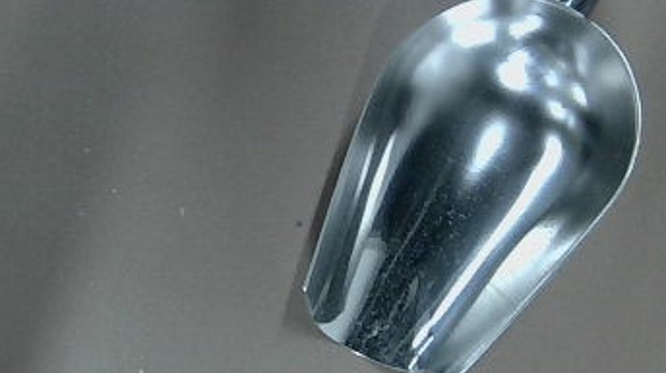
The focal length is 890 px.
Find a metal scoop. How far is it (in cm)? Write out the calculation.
Pixel: (492, 147)
Opposite edges: (459, 5), (634, 152)
Size in pixels = sqrt((634 - 459)**2 + (152 - 5)**2) = 229 px
Actual size ~ 8.2 cm
Depth = focal length * actual size / size in pixels = 890 * 8.2 / 229 = 31.9 cm
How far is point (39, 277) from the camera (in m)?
0.341
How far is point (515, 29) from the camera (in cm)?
31.6
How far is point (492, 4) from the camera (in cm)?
31.2
